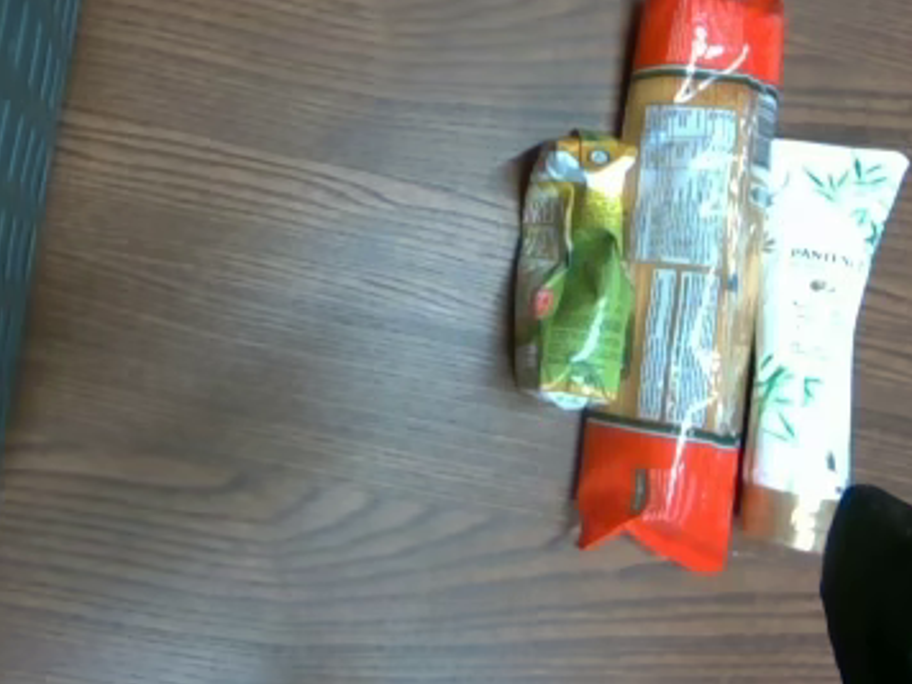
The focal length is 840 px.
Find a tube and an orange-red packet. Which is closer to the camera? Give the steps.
Tube: pixel (838, 183), depth ≈ 44.0 cm
Orange-red packet: pixel (657, 493), depth ≈ 39.8 cm
Comparison: 39.8 < 44.0
Closer to the camera: orange-red packet
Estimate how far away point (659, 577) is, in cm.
43.7
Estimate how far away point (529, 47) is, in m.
0.456
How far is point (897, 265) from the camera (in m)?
0.467
